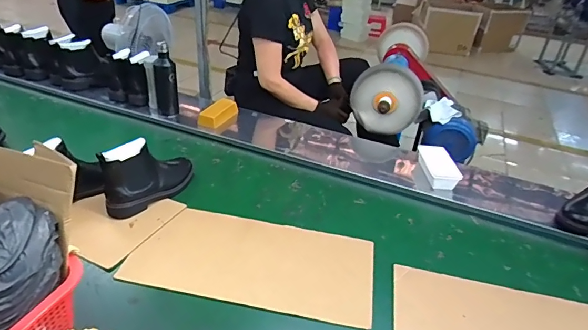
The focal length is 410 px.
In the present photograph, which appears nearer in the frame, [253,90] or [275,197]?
[275,197]

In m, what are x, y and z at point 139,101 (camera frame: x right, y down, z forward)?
(-0.546, -0.223, 1.446)

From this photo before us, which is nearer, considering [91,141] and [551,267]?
[551,267]

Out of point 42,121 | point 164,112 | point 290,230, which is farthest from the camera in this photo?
point 42,121

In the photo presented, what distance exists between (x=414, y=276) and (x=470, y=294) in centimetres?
11.7

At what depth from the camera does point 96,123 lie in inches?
59.42

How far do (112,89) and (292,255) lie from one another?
975 millimetres

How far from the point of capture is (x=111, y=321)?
0.749 meters

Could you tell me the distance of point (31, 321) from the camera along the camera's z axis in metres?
0.561

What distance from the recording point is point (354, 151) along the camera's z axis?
1641 millimetres

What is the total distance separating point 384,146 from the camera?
4.702ft

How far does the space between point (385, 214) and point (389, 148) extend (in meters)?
0.400

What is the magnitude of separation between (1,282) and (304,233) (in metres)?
0.619

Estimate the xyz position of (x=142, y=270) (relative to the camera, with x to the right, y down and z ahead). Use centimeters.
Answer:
(-31.6, 22.2, 85.9)

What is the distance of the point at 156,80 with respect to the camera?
4.476ft

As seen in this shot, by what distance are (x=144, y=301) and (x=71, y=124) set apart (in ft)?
3.342

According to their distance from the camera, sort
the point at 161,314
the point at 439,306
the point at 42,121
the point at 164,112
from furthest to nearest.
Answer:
the point at 42,121
the point at 164,112
the point at 439,306
the point at 161,314

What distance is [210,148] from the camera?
1259 millimetres

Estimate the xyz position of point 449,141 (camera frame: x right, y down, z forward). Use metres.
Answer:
(0.715, -0.110, 1.889)

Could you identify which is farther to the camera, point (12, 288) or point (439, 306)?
point (439, 306)

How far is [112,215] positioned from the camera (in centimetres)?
99.2

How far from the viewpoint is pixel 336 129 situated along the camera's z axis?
1.627 metres

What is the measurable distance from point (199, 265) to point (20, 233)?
16.78 inches
